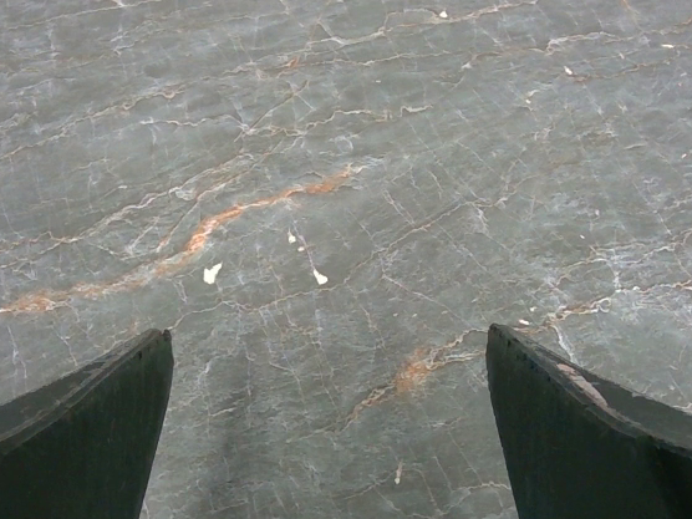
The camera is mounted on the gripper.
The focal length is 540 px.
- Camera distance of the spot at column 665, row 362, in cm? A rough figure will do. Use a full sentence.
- The depth of the spot at column 665, row 362 is 21 centimeters.
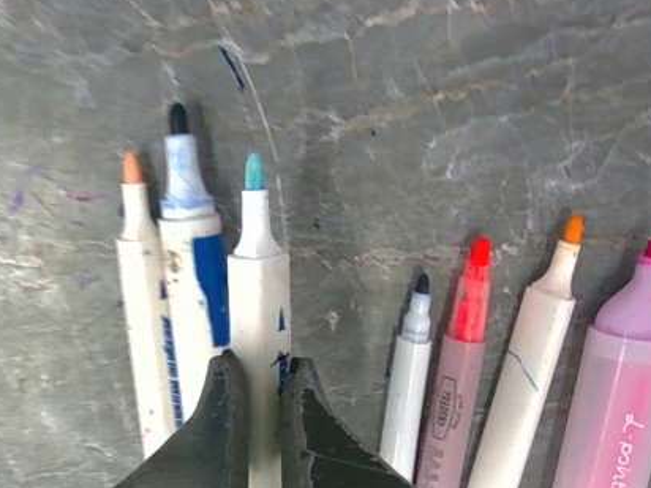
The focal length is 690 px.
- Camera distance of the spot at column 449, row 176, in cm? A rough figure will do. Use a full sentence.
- The depth of the spot at column 449, row 176 is 18 centimeters.
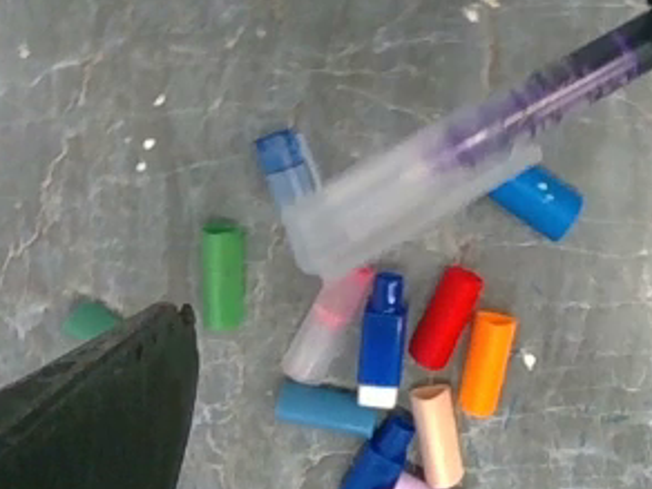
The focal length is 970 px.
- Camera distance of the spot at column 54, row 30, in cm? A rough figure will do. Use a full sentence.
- The depth of the spot at column 54, row 30 is 30 centimeters.
